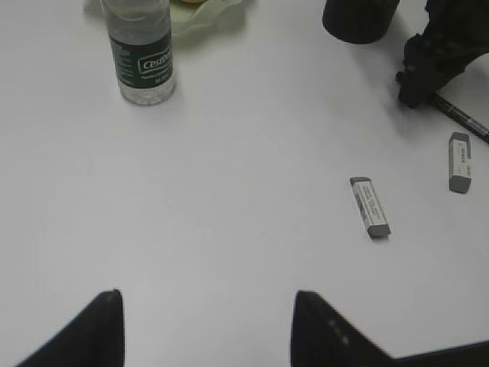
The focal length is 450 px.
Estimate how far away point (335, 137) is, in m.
0.446
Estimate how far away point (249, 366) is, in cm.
32.6
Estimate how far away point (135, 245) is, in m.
0.378
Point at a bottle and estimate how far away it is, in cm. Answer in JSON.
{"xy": [139, 23], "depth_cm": 38.8}
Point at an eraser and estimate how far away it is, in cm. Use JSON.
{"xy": [368, 203], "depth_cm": 39.4}
